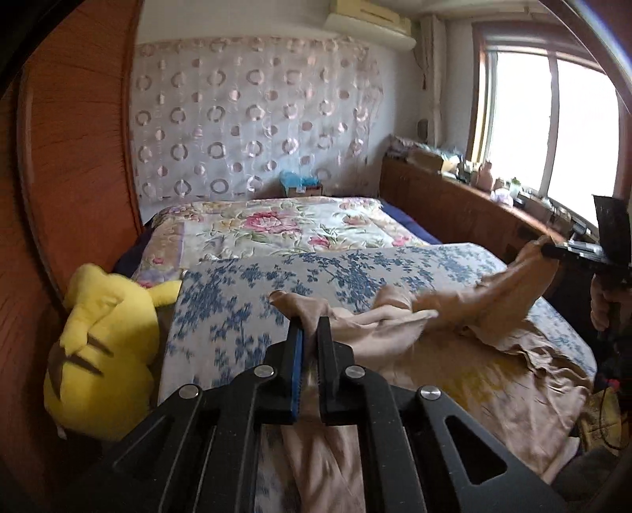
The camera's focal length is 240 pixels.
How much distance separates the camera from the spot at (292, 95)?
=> 65.6 inches.
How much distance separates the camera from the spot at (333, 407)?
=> 2.6 inches.
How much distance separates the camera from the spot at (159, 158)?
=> 62.9 inches.
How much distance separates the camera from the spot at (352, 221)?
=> 49.9 inches.
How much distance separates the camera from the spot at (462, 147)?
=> 66.1 inches.
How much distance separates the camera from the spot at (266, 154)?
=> 74.5 inches.
